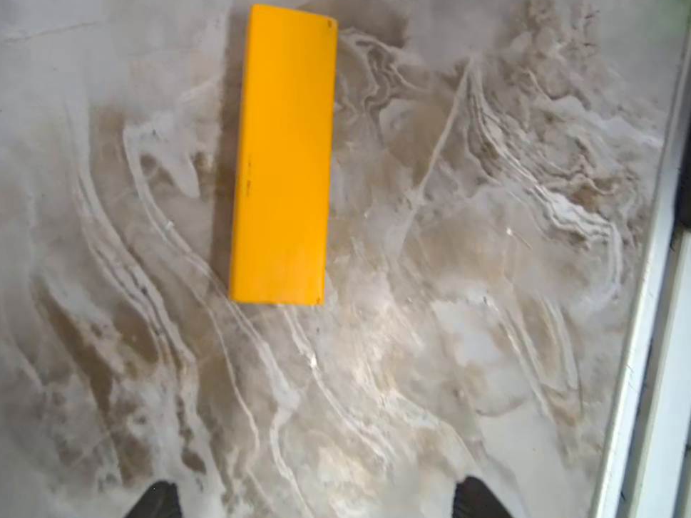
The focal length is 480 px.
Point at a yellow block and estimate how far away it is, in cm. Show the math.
Position in the image: (292, 40)
Opposite edges: (275, 303), (294, 11)
Apparent span = sqrt((294 - 275)**2 + (303 - 11)**2) = 293 px
Real span ~ 8.9 cm
Depth = focal length * real span / apparent span = 480 * 8.9 / 293 = 14.6 cm
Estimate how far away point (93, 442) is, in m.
0.148
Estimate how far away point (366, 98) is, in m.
0.178
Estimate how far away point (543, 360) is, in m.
0.191
